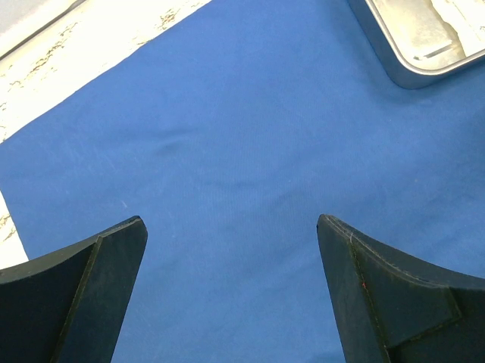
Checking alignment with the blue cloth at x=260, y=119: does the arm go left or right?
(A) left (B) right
B
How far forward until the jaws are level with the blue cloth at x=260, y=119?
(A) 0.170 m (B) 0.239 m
A
